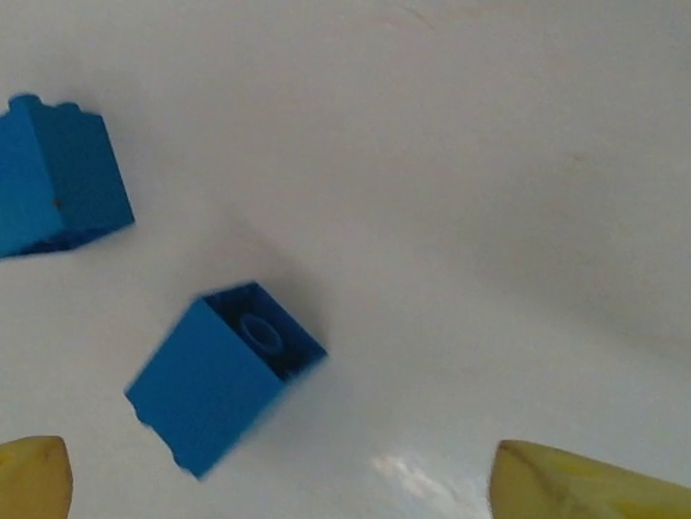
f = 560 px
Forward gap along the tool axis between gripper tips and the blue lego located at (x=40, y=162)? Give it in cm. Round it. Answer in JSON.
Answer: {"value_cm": 8}
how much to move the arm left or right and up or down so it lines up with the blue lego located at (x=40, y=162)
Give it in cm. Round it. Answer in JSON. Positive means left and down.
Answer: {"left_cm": 7, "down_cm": -3}
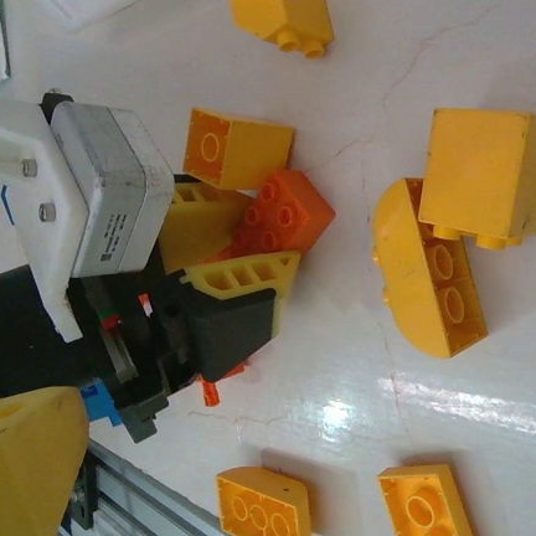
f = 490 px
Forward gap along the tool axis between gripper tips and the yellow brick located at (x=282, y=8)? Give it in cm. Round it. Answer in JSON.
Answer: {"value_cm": 15}
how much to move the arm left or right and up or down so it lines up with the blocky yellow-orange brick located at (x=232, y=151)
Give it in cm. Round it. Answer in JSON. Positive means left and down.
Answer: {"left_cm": 4, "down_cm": -1}
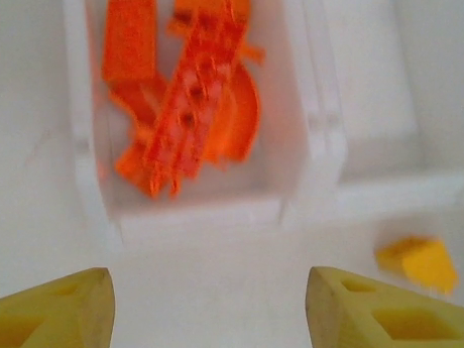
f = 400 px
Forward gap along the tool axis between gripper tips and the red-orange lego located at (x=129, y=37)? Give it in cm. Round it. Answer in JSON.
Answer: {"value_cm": 17}
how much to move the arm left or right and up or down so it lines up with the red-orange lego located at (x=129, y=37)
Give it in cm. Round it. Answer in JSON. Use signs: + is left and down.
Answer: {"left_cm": 5, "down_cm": -2}
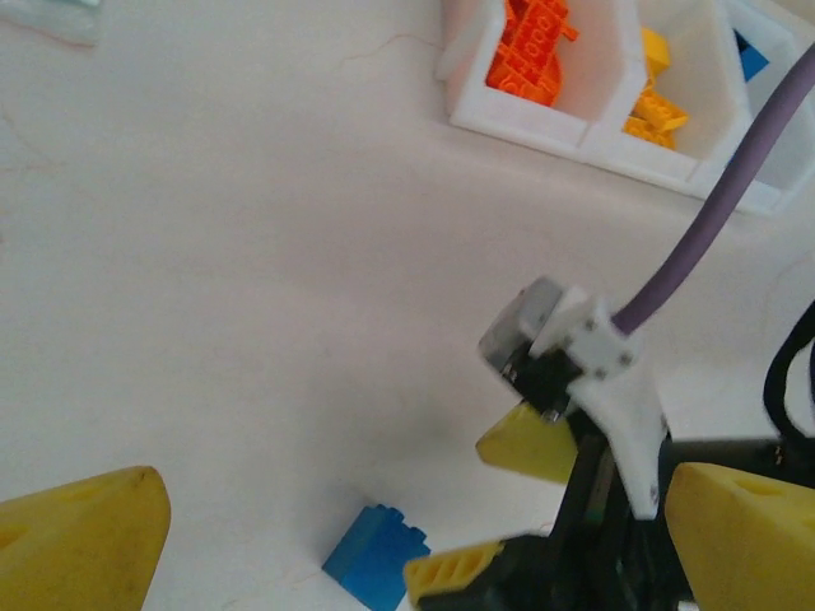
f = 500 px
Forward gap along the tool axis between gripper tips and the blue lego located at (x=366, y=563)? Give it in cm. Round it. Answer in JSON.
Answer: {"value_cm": 9}
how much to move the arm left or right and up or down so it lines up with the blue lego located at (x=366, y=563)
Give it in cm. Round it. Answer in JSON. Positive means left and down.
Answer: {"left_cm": 2, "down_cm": 14}
